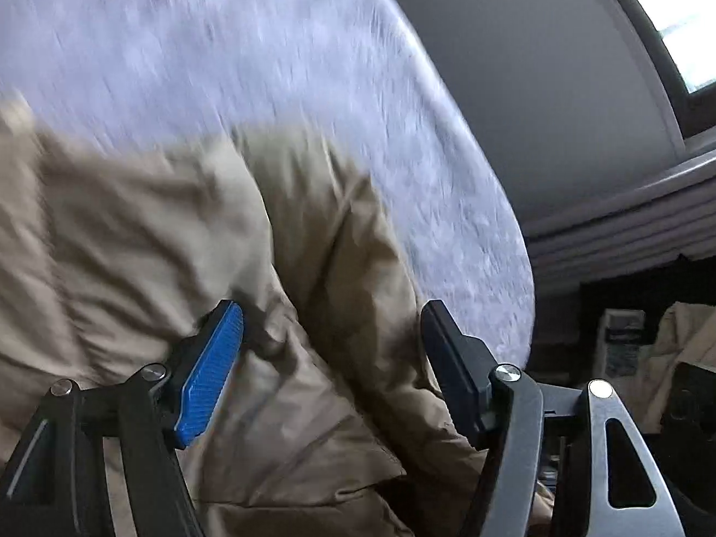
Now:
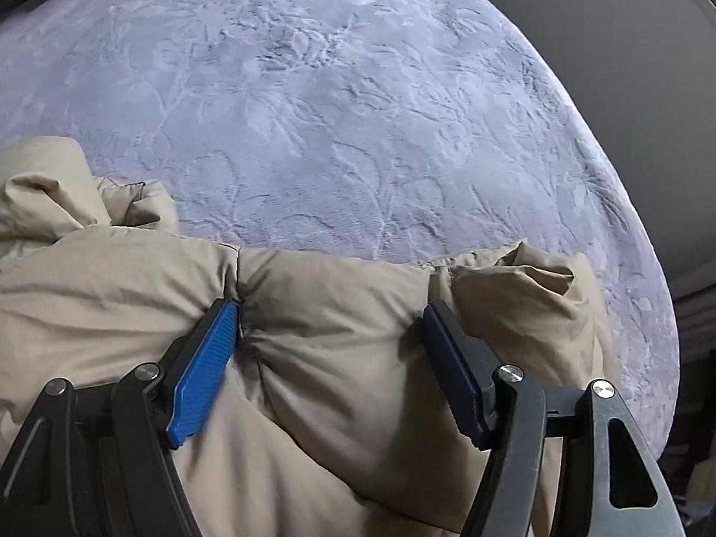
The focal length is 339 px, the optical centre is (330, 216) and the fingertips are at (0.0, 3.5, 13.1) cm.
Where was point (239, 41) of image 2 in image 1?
out of view
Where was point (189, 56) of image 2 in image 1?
[82, 5]
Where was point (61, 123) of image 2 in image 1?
out of view
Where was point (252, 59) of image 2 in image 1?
[134, 8]
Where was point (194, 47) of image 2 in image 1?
out of view
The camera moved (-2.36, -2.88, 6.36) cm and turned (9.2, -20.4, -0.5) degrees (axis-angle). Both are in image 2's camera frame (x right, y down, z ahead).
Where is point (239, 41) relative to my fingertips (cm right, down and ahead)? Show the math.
In image 1: out of view, so can't triangulate
Estimated depth ~ 25.7 cm
Right of the camera ~ -7.9 cm
Down from the camera ~ -15.1 cm
From the fingertips = (right, down, depth) - fingertips = (-7.9, -15.1, 25.7) - (0.0, 3.5, 13.1) = (-7.9, -18.6, 12.6) cm
Is that point where the fingertips would close? no
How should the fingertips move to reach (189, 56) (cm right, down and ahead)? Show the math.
In image 1: (82, 5)
Lens distortion: too large to triangulate
Estimated depth ~ 24.0 cm
Right of the camera ~ -11.7 cm
Down from the camera ~ -13.3 cm
From the fingertips = (right, down, depth) - fingertips = (-11.7, -13.3, 24.0) - (0.0, 3.5, 13.1) = (-11.7, -16.8, 10.9) cm
Is that point where the fingertips would close? no
